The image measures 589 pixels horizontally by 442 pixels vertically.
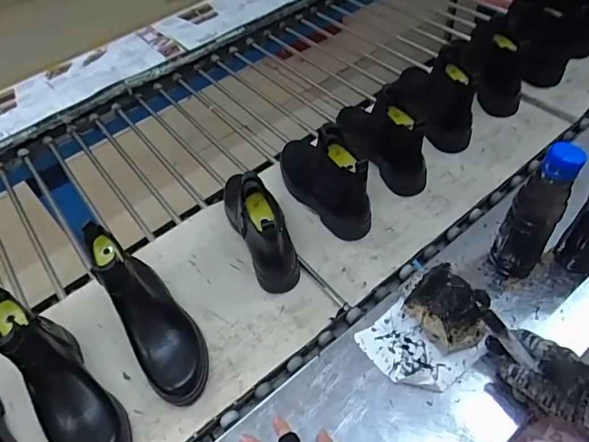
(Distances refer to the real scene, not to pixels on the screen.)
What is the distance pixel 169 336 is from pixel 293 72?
2.378 feet

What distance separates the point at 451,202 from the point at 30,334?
68.0 centimetres

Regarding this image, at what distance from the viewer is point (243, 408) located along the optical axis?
61.8 centimetres

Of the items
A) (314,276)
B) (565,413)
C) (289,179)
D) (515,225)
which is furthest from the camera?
(289,179)

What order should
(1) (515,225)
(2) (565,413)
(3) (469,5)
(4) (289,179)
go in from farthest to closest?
(3) (469,5), (4) (289,179), (1) (515,225), (2) (565,413)

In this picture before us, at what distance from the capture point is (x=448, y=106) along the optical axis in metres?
0.81

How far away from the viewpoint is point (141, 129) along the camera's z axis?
104.4 cm

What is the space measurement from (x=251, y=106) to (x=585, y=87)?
73.6 centimetres

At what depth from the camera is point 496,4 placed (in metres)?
1.25

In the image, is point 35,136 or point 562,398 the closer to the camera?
point 562,398

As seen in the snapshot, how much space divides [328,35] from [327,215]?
68.4cm

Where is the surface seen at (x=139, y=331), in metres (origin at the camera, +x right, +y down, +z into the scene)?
(-0.210, 0.150, 0.611)

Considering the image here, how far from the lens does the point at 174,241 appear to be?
80.2cm

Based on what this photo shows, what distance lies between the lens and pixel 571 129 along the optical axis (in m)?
0.90

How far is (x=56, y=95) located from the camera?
3.540 feet

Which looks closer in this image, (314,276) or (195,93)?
(314,276)

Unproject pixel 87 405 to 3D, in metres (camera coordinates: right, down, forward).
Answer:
(-0.265, 0.236, 0.577)

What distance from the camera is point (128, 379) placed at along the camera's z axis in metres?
0.65

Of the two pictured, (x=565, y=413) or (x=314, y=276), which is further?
(x=314, y=276)

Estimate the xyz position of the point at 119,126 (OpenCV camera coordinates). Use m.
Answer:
(-0.412, -0.224, 1.062)

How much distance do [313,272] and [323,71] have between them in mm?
585

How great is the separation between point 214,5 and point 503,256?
1.09 metres

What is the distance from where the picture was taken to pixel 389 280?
720mm
